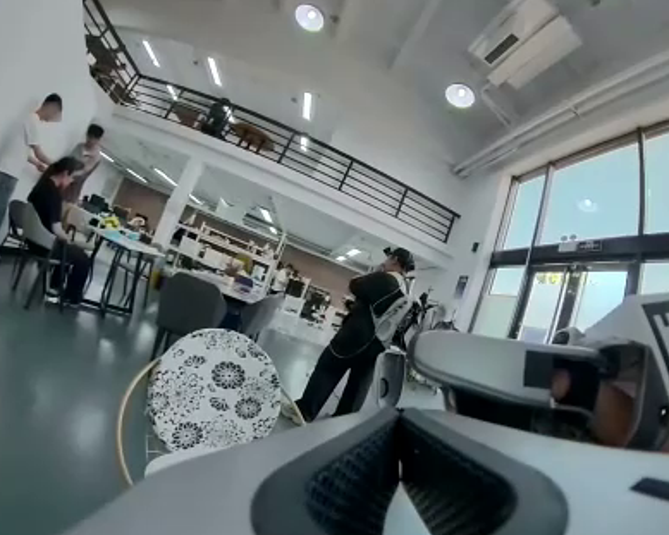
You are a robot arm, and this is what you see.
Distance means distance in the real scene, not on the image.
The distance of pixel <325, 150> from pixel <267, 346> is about 3.67 meters.
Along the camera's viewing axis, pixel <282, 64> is 4.41 meters out.
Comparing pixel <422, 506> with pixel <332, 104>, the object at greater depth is pixel <332, 104>.
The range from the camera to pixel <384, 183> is 4.85 meters.
